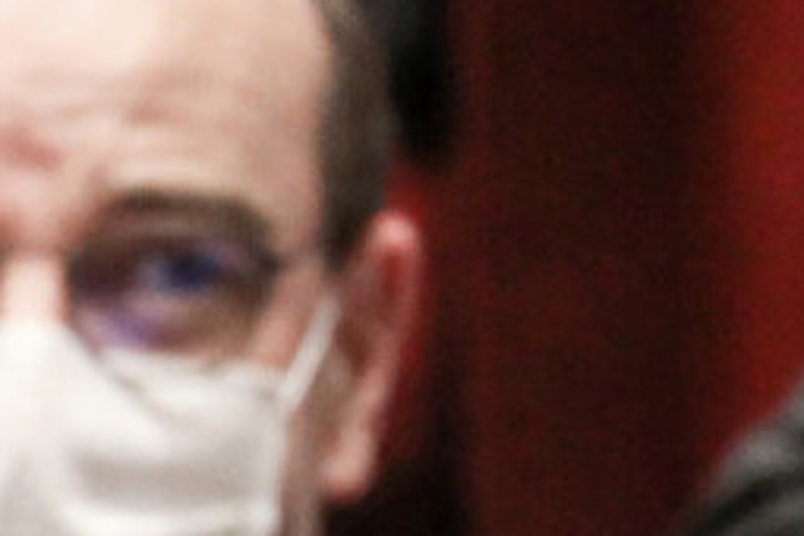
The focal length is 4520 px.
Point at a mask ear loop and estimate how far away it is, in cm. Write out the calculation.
Position in the image: (310, 354)
Edges: (282, 414), (335, 297)
Span in pixels = √((335 − 282)² + (414 − 297)²) = 128 px
Real span ≈ 3.2 cm
Distance = focal length × real span / span in pixels = 4520 × 3.2 / 128 = 113.0 cm
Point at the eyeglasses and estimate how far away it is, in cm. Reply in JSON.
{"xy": [105, 275], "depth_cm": 108.2}
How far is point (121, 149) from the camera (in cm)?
107.3
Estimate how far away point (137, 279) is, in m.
1.086
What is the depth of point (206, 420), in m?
1.094
